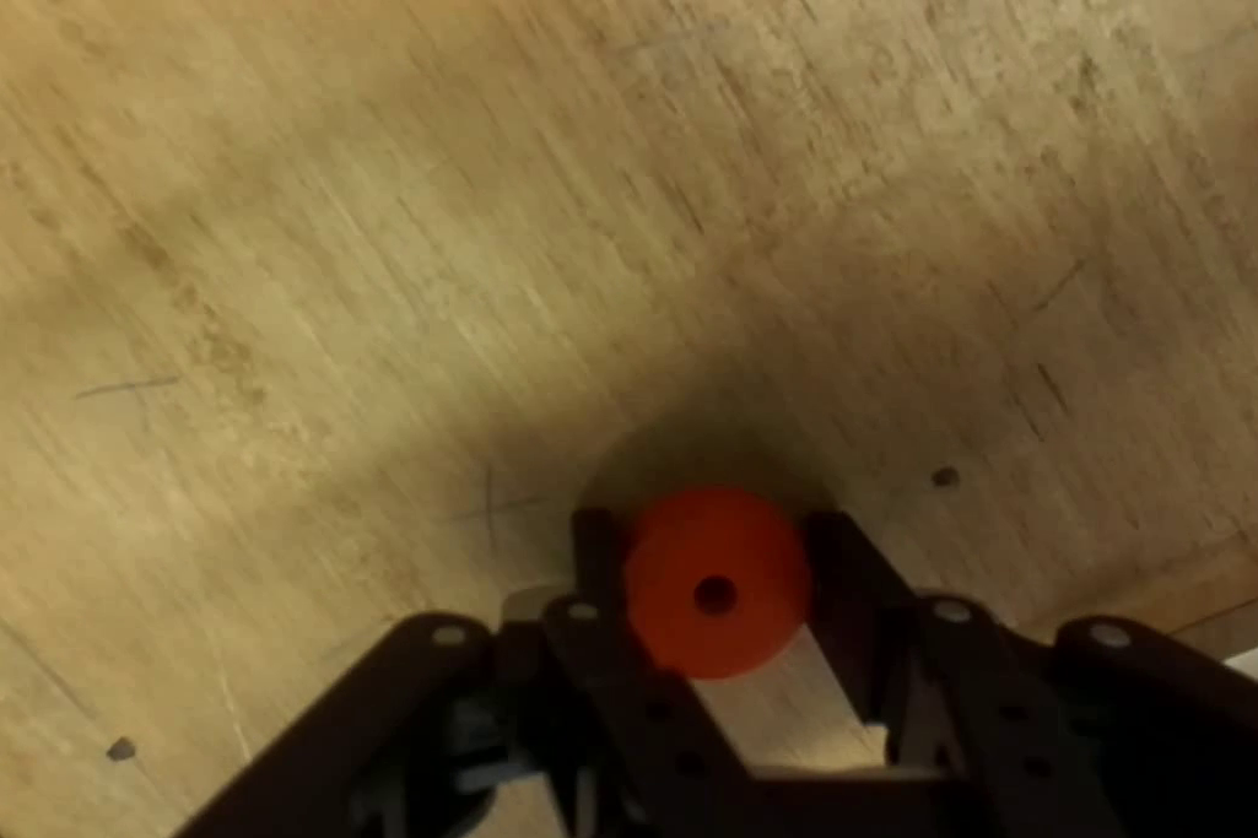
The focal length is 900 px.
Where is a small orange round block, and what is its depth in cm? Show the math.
Pixel: (714, 650)
Edges: (709, 487), (728, 678)
Size in pixels = sqrt((728 - 709)^2 + (678 - 487)^2) = 192 px
Real size ≈ 3.4 cm
Distance = focal length * real size / size in pixels = 900 * 3.4 / 192 = 15.9 cm
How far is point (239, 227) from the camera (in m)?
0.152
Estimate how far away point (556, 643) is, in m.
0.119
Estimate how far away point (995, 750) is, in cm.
9.0
